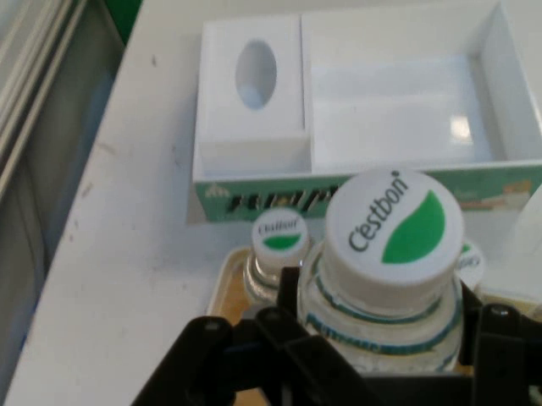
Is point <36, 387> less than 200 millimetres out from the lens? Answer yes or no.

No.

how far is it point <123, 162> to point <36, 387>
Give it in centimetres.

23.5 centimetres.

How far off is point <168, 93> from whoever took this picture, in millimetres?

597 millimetres.

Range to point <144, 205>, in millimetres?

525 millimetres.

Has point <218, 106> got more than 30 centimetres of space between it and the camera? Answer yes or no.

Yes.

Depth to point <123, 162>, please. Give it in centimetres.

55.5 centimetres.

